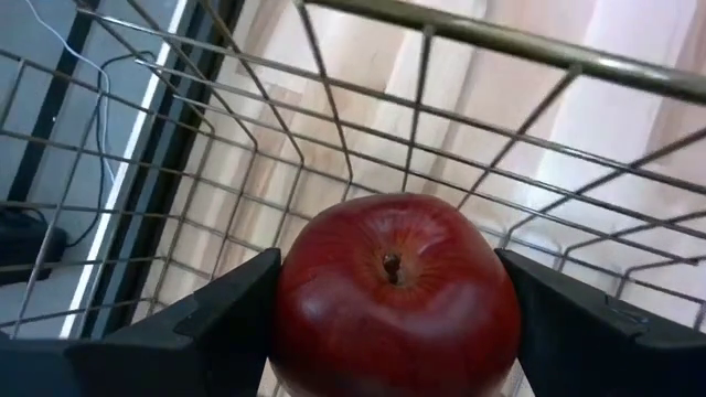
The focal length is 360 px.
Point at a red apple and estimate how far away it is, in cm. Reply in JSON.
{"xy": [398, 310], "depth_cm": 7.7}
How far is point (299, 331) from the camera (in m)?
0.08
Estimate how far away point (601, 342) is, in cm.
6.3
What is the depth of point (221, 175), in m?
0.21
